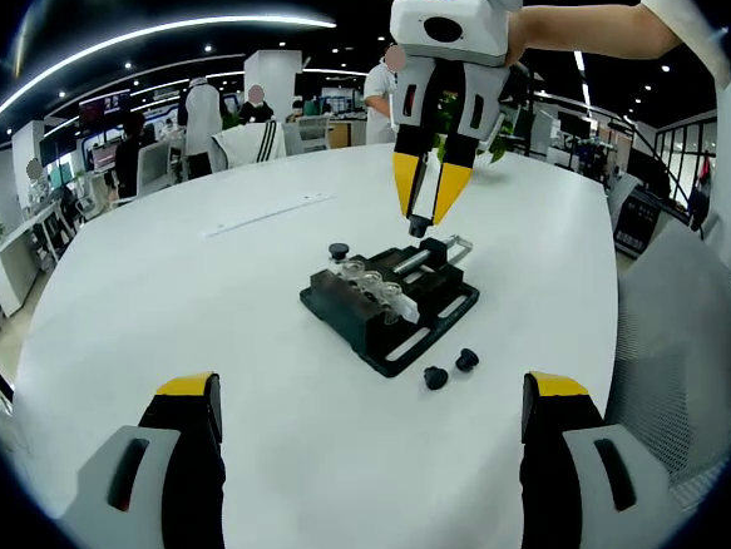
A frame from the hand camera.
the loose stoppers near 435,376 range from camera: 19 centimetres.
the vise near 395,341 camera distance: 23 centimetres.
closest to lens, point 299,54 or the held stopper near 419,227: The held stopper near 419,227.
point 398,317 depth (from camera): 22 centimetres.
proximity winner point 182,110 vs point 542,204: Point 542,204.
